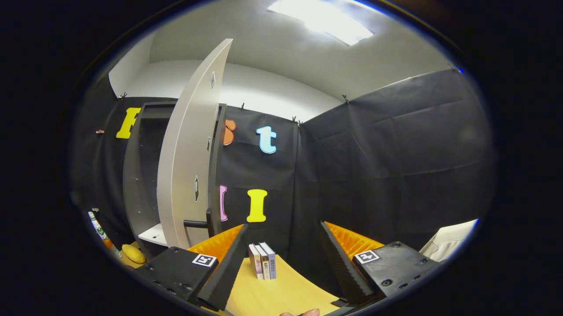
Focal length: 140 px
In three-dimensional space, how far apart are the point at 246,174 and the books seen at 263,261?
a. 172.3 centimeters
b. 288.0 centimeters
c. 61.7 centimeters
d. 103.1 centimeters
c
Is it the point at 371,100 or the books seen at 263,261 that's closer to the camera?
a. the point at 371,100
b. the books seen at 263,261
b
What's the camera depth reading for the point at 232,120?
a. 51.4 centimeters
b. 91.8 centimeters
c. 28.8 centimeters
b
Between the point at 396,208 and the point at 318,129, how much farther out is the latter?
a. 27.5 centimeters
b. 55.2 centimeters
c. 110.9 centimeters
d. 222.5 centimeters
b
